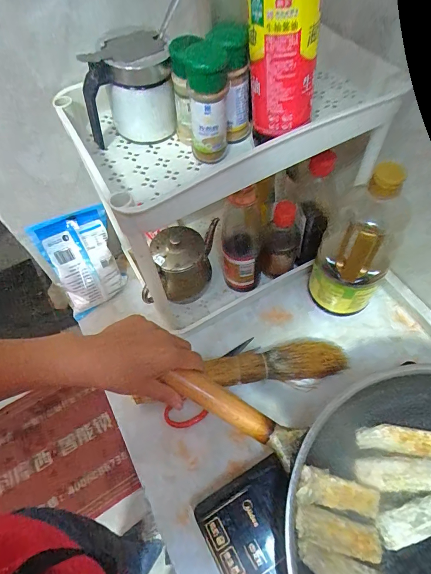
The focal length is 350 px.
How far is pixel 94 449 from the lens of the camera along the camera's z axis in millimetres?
1168

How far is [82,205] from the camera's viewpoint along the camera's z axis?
21.57 inches

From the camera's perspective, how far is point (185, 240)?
0.524 m

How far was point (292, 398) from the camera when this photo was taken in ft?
1.678

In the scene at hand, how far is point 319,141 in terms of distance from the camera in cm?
35.4

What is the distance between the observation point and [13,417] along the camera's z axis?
1227 mm

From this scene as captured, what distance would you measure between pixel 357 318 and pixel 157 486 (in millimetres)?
387

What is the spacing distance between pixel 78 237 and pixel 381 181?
44.3cm

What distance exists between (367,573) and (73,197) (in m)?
0.586

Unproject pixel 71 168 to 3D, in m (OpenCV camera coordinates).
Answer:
(-0.203, -0.166, 0.493)

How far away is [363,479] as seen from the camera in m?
0.389

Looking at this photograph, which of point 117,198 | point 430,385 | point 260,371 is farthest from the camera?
point 260,371

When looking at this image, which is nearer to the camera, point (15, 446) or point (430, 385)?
point (430, 385)

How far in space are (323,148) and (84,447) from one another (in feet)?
3.922

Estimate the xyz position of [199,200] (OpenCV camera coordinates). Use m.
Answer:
(-0.015, -0.084, 0.341)

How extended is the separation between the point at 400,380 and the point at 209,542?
275 mm

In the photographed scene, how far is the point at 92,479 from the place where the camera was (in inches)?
44.14

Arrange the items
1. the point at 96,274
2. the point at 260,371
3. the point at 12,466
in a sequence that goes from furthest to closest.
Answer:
1. the point at 12,466
2. the point at 96,274
3. the point at 260,371

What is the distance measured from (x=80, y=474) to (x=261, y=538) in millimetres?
952

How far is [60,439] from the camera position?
1197 mm

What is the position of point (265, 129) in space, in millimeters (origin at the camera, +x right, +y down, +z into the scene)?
(50, -157, 350)

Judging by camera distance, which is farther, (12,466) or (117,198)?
(12,466)

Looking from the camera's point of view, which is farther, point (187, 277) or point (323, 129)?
point (187, 277)
